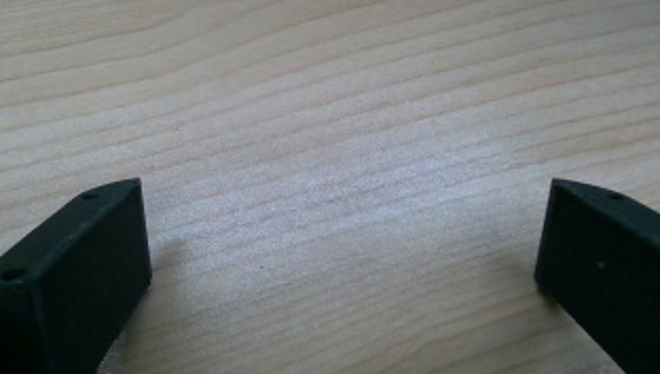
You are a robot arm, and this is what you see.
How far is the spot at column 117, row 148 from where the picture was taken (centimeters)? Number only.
14
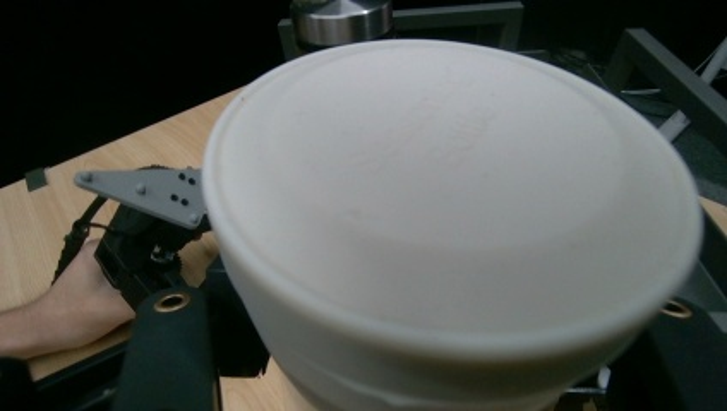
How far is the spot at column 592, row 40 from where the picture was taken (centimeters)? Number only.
181
